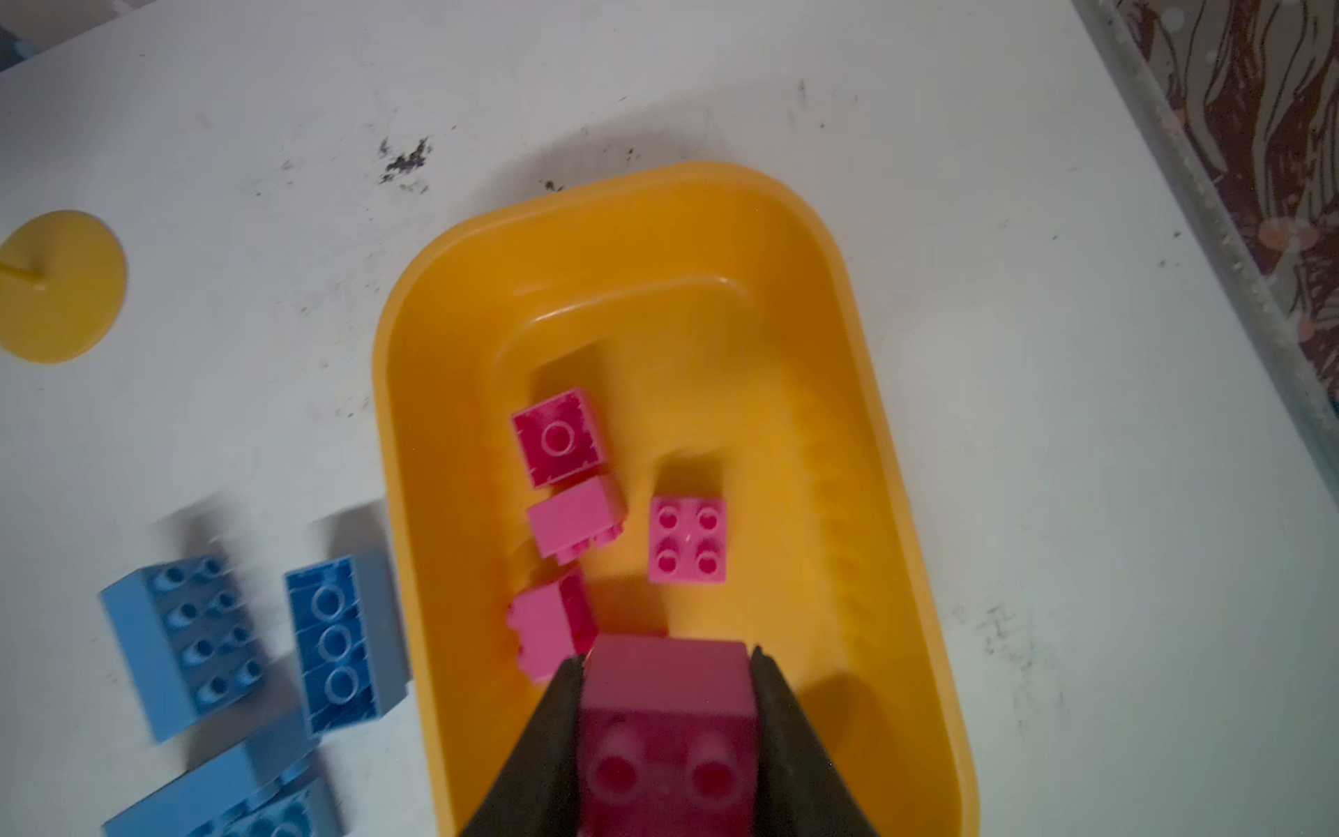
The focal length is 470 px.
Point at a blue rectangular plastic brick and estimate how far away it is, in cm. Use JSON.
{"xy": [174, 605], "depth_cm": 19.9}
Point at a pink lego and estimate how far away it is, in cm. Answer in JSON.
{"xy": [667, 751], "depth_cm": 7.2}
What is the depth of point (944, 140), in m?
0.23
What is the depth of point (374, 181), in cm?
23.9
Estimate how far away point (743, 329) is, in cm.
21.6
